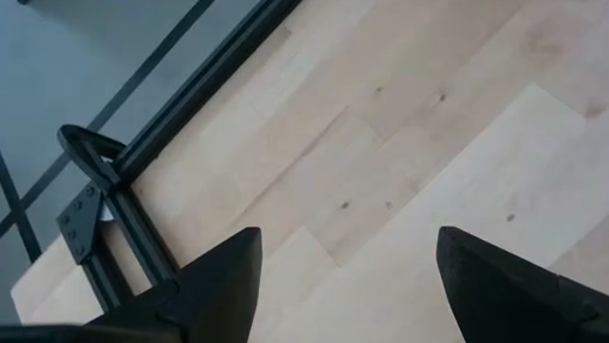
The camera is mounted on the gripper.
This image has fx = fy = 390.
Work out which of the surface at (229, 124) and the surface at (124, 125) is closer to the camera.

surface at (229, 124)

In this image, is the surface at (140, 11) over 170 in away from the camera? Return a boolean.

false

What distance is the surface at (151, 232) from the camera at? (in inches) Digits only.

14.2

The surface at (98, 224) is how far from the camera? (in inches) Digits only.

14.8

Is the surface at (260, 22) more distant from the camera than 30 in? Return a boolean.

false

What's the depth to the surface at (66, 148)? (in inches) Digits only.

14.8

